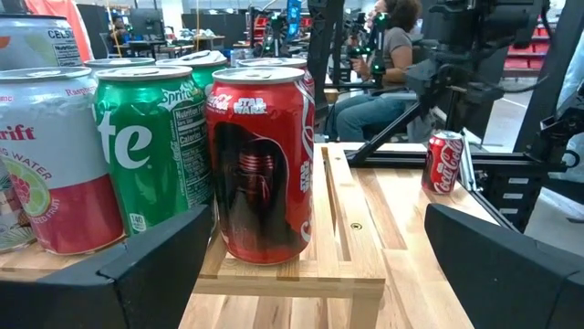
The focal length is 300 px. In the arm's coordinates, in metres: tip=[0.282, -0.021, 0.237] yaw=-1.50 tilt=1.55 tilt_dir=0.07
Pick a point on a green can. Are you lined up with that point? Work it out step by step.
Green can: pixel (149, 106)
Going straight down, the gripper lands: below the image
Error right in the image ~ -0.088 m
Error up in the image ~ 0.062 m
Image right, in the arm's axes = (cos(yaw), sin(yaw)) = (cos(-1.50), sin(-1.50)) = (0.071, -0.997)
Image up, in the arm's axes = (-sin(yaw), cos(yaw)) = (0.997, 0.071)
Move = error right * image right + error up * image up = -0.088 * (0.071, -0.997) + 0.062 * (0.997, 0.071) = (0.056, 0.092) m
Target = tip + move = (0.282, -0.021) + (0.056, 0.092) = (0.338, 0.071) m
Length of the move = sqrt(0.056**2 + 0.092**2) = 0.108 m
Lined up (within 0.02 m)? 0.108 >= 0.02, so no
